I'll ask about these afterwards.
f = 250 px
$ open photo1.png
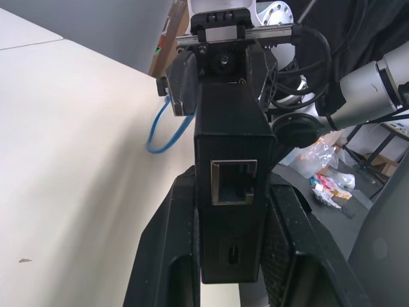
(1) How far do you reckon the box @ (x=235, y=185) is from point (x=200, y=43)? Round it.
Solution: 5 inches.
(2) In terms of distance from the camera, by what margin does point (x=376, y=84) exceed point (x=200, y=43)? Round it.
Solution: 5 inches.
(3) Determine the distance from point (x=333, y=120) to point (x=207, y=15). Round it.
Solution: 9 inches.
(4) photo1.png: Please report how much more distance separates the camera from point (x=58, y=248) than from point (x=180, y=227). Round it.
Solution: 5 inches.
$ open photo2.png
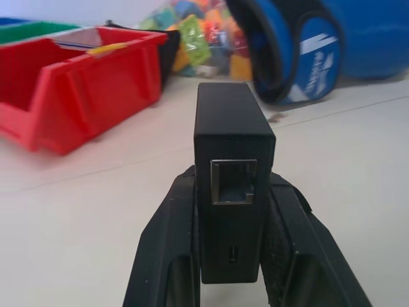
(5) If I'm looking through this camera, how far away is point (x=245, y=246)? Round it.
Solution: 3 inches.
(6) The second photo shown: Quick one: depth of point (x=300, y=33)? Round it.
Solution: 10 inches.
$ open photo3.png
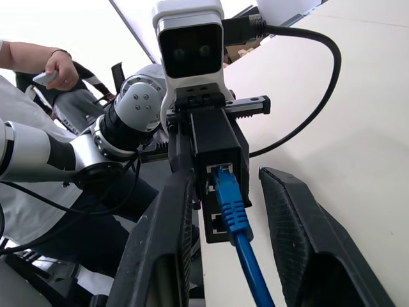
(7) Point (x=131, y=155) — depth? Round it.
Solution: 13 inches.
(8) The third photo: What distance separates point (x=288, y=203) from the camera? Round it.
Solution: 3 inches.
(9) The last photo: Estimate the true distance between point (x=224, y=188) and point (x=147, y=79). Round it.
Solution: 7 inches.
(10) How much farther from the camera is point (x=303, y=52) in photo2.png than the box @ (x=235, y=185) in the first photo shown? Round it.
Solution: 7 inches.
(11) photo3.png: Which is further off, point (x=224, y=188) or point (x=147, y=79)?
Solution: Point (x=147, y=79).
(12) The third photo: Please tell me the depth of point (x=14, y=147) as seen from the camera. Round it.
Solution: 10 inches.
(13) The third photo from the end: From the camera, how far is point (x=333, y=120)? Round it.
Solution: 13 inches.
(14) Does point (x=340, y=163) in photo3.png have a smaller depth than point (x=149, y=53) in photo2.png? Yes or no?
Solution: Yes.
